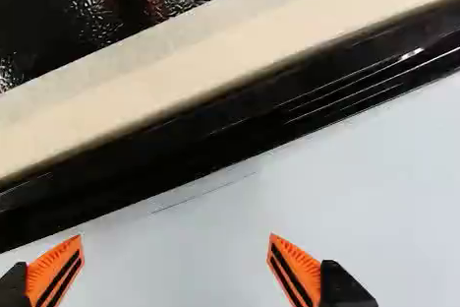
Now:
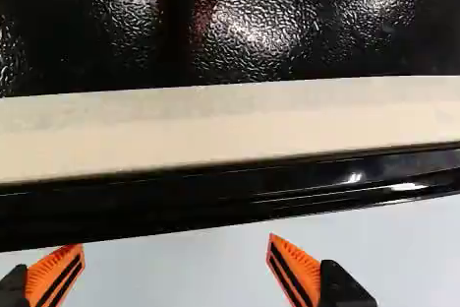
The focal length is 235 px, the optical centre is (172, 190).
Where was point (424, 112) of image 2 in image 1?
out of view
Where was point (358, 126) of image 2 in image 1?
[338, 7]
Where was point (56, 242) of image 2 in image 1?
[62, 224]
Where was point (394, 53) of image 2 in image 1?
out of view
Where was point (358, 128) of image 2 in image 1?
[339, 9]
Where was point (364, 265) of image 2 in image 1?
[434, 190]
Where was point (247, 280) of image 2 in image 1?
[301, 239]
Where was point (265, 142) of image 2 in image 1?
[232, 61]
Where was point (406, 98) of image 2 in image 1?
out of view
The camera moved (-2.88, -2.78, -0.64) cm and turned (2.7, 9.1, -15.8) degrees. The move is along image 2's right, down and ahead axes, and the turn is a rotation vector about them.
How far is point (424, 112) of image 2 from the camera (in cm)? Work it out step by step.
Same point in image 1: out of view, so can't triangulate
Depth by eye ≈ 16.3 cm
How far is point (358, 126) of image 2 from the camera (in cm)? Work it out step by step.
Same point in image 1: (338, 7)
Lens distortion: small
Without the rotation = (338, 7) rotated by (-2.7, -9.1, 15.8) degrees = (319, 81)
Disparity in y = 81 - 126 = -45 px
Pixels from centre = 81 - 190 = -109 px
Depth = (focal length * move down - pixels from centre * move ahead) / disparity = (235 * (-2.78) - (-109) * (-0.64)) / (-45) = (-653.3 - 69.76) / (-45) = -723.06 / (-45) = 16.1 cm
